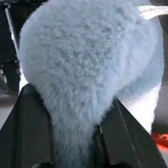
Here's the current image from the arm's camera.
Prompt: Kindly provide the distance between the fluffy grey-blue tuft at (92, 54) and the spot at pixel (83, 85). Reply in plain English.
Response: My estimate is 0.8 centimetres.

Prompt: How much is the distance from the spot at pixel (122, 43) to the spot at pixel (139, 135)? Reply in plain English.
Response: Looks like 2.4 centimetres.

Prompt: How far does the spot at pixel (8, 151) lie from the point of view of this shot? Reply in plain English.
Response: That's 6.5 centimetres.

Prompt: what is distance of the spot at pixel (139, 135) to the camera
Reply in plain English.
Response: Looks like 7.4 centimetres.

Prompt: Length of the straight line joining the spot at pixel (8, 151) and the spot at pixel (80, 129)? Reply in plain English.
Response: Best guess: 1.9 centimetres.

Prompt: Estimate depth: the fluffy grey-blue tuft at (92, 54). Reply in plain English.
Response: 7.4 centimetres from the camera.

